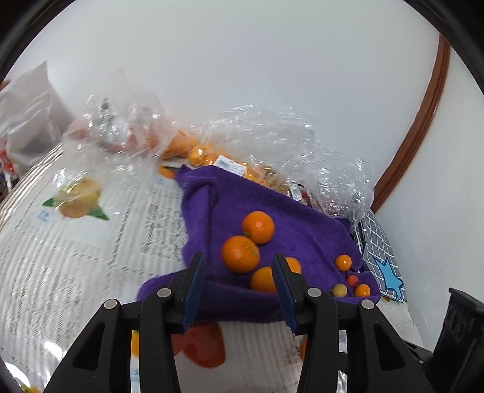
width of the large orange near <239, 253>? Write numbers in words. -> forty-one millimetres
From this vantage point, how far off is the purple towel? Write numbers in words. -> two hundred fifty-two millimetres
